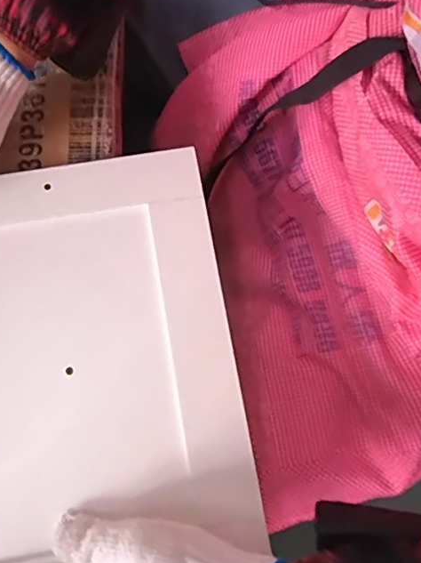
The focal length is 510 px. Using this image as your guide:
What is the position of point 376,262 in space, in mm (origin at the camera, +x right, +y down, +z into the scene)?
(123, -15, 394)

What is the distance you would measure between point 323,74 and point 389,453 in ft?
0.98

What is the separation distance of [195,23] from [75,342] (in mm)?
346

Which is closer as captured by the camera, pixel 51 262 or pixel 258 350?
pixel 51 262

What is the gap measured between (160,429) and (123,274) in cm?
10.5

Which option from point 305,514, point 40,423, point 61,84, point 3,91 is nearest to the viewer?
point 3,91

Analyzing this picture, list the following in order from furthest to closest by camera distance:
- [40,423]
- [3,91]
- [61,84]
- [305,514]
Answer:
1. [305,514]
2. [61,84]
3. [40,423]
4. [3,91]

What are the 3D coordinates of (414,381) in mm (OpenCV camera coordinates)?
(153, 74, 410)

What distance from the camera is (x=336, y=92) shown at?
1.309 feet

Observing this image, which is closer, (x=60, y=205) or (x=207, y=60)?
(x=60, y=205)

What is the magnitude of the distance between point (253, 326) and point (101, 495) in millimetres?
193

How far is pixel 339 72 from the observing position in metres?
0.39

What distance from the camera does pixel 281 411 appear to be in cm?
42.6

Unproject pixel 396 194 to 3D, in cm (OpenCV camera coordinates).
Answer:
(12.5, -6.0, 35.2)

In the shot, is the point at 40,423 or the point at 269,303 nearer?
the point at 40,423

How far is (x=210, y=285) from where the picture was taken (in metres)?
0.36

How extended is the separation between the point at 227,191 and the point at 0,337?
0.852ft

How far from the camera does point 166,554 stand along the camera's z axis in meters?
0.28

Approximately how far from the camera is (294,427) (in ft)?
1.39

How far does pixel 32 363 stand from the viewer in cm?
33.6

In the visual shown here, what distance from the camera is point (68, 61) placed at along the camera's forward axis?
34.7cm

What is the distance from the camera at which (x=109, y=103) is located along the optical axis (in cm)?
38.6

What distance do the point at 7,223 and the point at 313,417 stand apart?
0.28 meters
